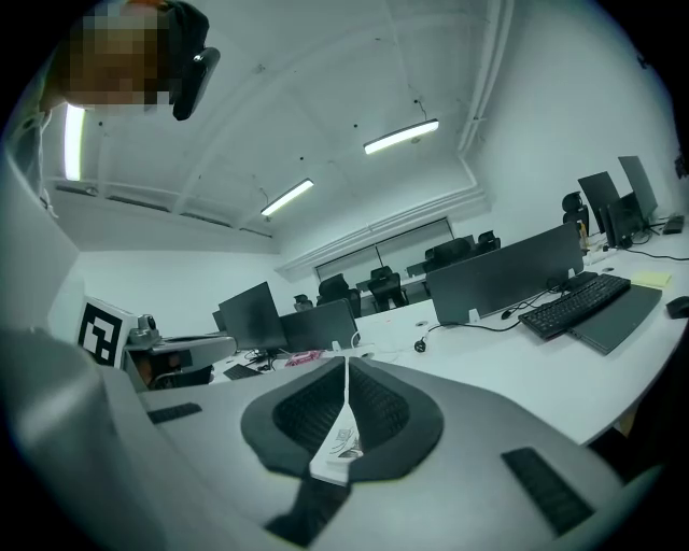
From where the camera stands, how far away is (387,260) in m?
4.024

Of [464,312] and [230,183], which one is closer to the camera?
[464,312]

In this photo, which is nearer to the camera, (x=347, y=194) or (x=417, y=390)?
(x=417, y=390)

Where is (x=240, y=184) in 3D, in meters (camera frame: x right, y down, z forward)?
(-2.070, -1.794, 2.582)

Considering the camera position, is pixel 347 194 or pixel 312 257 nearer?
pixel 347 194

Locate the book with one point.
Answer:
(339,446)

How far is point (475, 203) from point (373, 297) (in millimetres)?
3166

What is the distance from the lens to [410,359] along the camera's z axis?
0.506 m

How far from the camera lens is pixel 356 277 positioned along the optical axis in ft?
14.099

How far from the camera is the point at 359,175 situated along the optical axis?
3415mm

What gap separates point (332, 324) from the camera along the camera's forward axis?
81.0 cm

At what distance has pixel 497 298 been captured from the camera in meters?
0.520

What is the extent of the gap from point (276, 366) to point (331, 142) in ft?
10.730

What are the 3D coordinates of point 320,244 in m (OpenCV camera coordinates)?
(-0.676, -0.802, 3.992)

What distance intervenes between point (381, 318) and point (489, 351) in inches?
32.77

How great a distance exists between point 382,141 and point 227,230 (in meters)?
3.749

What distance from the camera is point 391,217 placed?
10.437 feet

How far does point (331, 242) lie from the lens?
3.628 m
